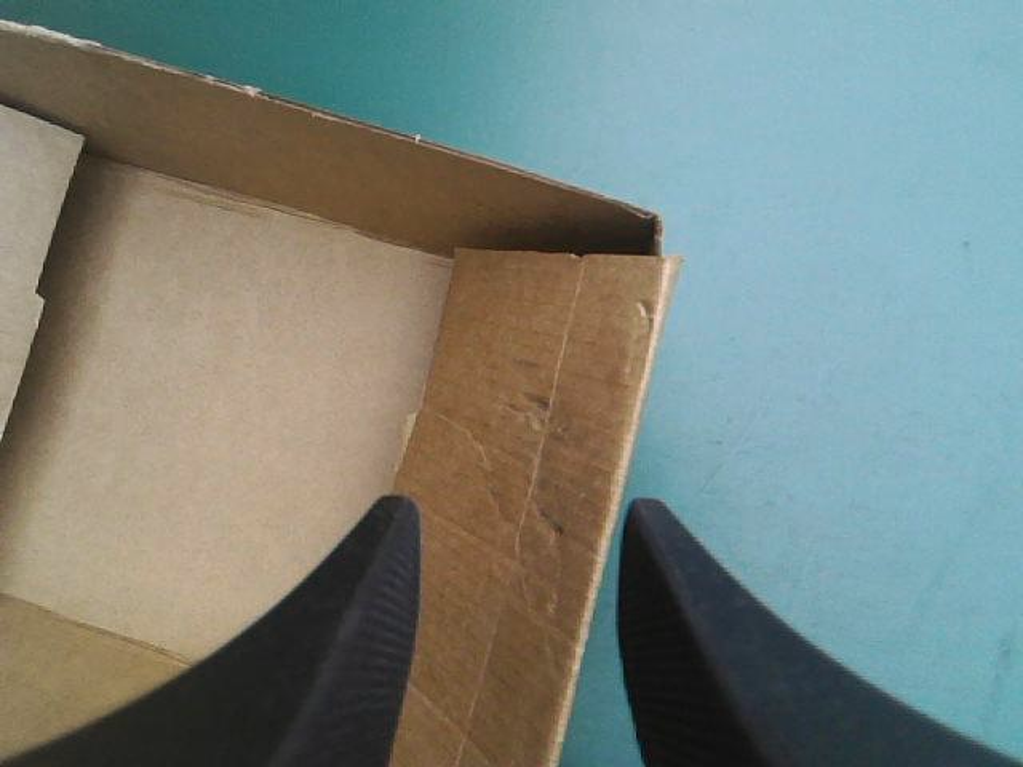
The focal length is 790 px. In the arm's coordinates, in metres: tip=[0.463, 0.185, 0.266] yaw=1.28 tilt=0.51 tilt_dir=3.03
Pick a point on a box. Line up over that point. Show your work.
Box: pixel (314, 312)
Going straight down, the gripper lands at: (556, 500)
Gap right in the picture: about -0.092 m
Gap up in the picture: about 0.069 m
Picture right, in the arm's axes = (cos(yaw), sin(yaw)) = (cos(1.28), sin(1.28)) = (0.287, 0.958)
Picture up, in the arm's axes = (-sin(yaw), cos(yaw)) = (-0.958, 0.287)
Move = gap right * picture right + gap up * picture up = -0.092 * (0.287, 0.958) + 0.069 * (-0.958, 0.287) = (-0.093, -0.068) m
Goal = tip + move = (0.463, 0.185) + (-0.093, -0.068) = (0.370, 0.117) m
Length of the move = sqrt((-0.093)^2 + (-0.068)^2) = 0.115 m
Lined up to begin with (within 0.02 m)? 0.115 >= 0.02, so no
